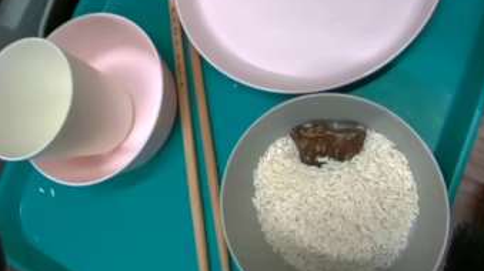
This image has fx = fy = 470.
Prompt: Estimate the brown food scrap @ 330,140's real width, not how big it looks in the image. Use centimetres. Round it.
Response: The brown food scrap @ 330,140 measures 2cm across.

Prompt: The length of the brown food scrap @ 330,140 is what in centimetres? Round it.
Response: The true length of the brown food scrap @ 330,140, not its pixel size, is 4cm.

